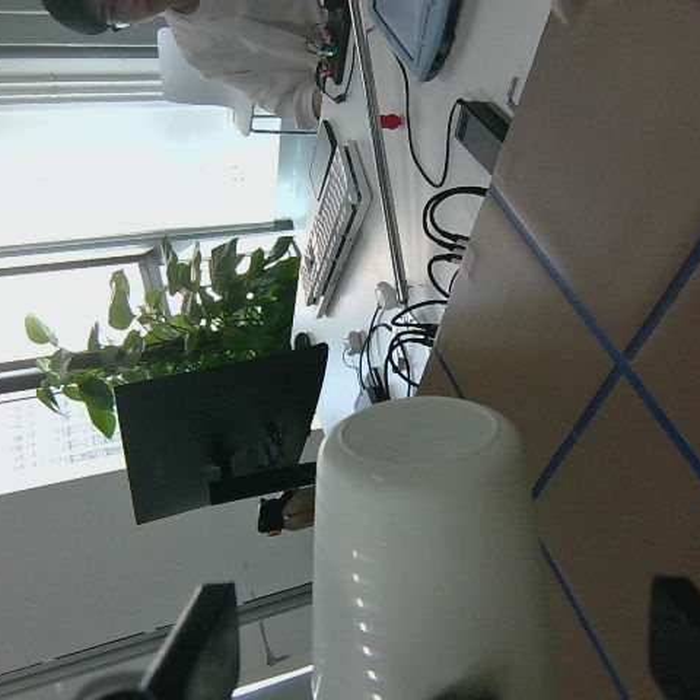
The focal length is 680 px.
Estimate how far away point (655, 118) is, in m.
0.47
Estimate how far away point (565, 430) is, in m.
0.62
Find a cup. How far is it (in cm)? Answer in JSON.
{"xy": [425, 554], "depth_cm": 19.4}
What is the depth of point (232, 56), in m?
1.54
